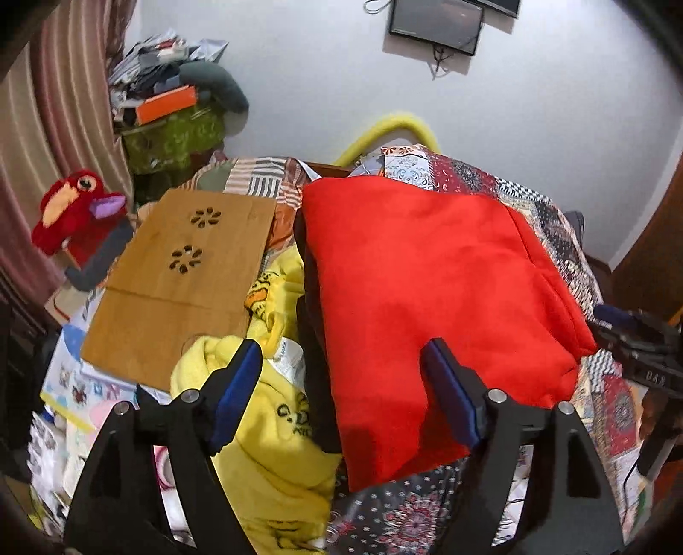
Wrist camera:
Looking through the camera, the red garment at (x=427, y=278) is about 15.4 centimetres away.
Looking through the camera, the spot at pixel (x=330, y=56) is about 91.8 centimetres away.
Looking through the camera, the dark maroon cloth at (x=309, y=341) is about 30.5 centimetres away.
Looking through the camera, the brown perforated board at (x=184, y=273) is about 44.3 centimetres away.
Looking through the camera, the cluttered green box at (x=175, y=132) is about 85.6 centimetres away.
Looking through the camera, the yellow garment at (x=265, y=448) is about 23.3 centimetres away.
